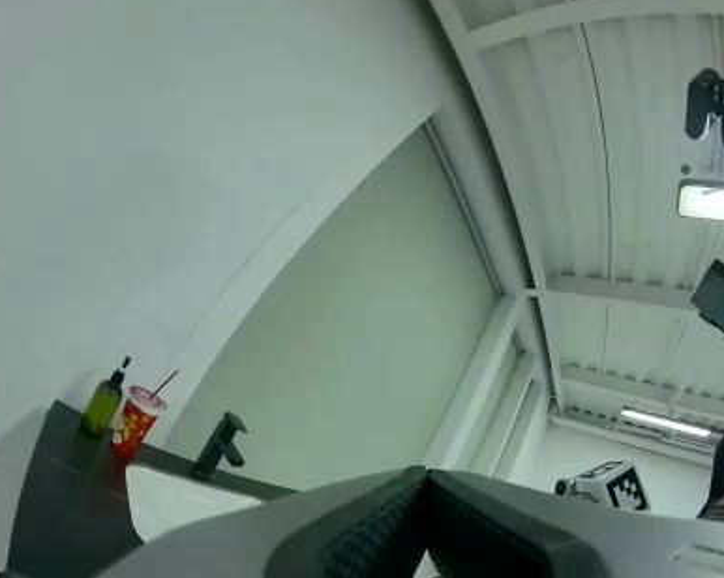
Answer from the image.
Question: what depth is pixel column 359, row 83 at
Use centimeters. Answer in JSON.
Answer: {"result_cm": 97.6}

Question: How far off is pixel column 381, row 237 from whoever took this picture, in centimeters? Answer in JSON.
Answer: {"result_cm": 131.1}

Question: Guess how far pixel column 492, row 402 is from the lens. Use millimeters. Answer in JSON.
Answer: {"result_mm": 2376}

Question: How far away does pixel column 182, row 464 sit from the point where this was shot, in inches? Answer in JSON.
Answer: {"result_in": 23.8}

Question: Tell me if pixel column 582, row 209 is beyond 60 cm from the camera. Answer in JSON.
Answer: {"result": true}

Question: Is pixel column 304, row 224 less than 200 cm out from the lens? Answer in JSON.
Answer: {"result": true}

